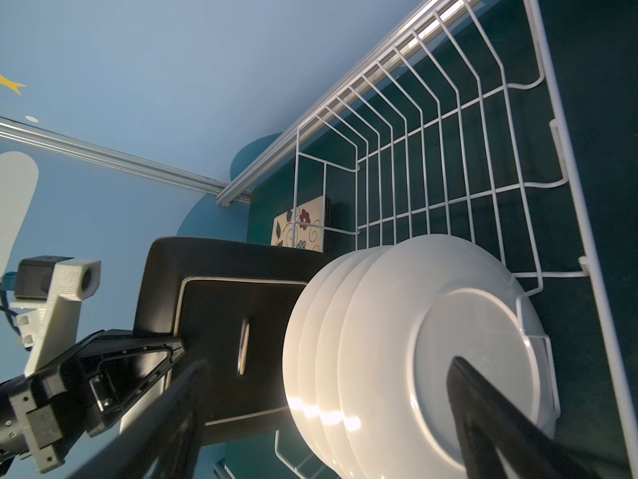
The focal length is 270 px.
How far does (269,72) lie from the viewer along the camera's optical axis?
1.476 feet

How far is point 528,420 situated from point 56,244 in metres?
0.89

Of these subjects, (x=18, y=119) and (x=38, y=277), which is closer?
(x=38, y=277)

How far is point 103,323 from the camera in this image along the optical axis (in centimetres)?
67.5

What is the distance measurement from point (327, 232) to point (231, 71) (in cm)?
31.3

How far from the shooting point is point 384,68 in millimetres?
344

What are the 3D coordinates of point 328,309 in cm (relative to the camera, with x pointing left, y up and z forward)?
(-0.8, -5.2, 21.8)

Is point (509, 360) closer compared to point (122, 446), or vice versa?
point (122, 446)

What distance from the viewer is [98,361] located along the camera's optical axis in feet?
0.77

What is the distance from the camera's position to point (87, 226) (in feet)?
2.23

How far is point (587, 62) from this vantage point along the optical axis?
0.24 metres

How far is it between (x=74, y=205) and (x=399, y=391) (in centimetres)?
84.6

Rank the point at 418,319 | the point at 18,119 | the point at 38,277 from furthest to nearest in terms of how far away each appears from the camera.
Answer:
the point at 18,119
the point at 38,277
the point at 418,319

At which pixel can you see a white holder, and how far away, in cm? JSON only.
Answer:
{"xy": [57, 298], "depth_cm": 22.3}

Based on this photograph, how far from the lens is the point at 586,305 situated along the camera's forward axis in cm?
22.5

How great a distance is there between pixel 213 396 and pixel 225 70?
1.499ft

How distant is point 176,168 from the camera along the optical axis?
2.582 ft

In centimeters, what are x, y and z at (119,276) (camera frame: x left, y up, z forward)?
(52.0, -8.7, 70.8)
